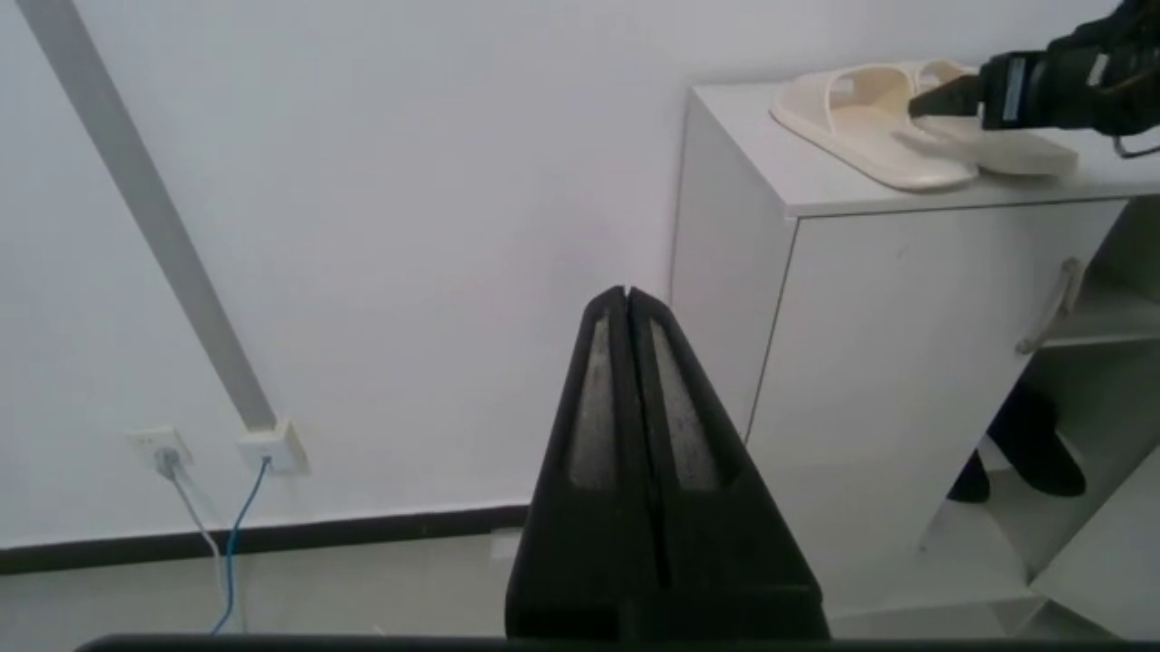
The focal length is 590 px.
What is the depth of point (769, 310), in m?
0.504
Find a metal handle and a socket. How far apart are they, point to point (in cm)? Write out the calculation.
Metal handle: at (1073, 268), depth ≈ 50.2 cm
Socket: at (276, 444), depth ≈ 90.7 cm
Offset in the image plane ≈ 92.0 cm
Depth offset = 90.7 - 50.2 = 40.5 cm
Total distance = √(offset in the image plane² + depth offset²) = √(92.0² + 40.5²) = 100.5 cm
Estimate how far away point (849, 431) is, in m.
0.616
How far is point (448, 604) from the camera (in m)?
1.045
